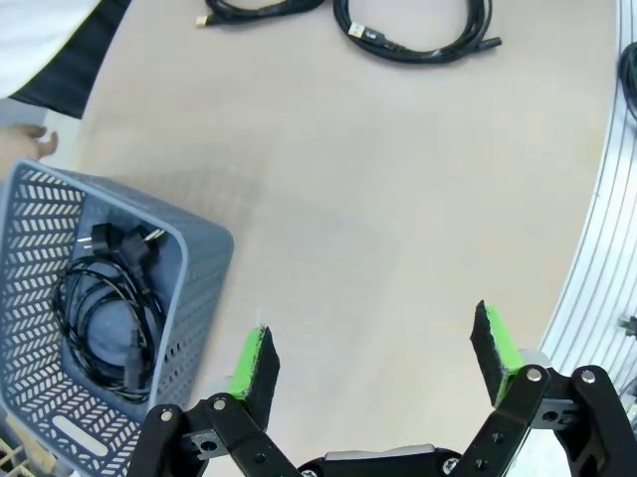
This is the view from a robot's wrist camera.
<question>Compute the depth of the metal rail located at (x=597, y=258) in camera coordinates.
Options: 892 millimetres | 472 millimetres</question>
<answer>472 millimetres</answer>
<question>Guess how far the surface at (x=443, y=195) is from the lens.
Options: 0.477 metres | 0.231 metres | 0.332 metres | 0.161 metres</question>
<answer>0.332 metres</answer>
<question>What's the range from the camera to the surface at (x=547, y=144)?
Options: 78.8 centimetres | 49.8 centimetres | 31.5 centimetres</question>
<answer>31.5 centimetres</answer>
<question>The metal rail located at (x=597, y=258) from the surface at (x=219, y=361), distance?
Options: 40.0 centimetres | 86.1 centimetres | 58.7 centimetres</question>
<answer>58.7 centimetres</answer>
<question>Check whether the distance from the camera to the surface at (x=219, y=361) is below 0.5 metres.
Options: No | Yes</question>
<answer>Yes</answer>
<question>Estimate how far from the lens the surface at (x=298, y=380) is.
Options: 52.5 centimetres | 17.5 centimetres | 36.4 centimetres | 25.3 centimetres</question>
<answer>36.4 centimetres</answer>
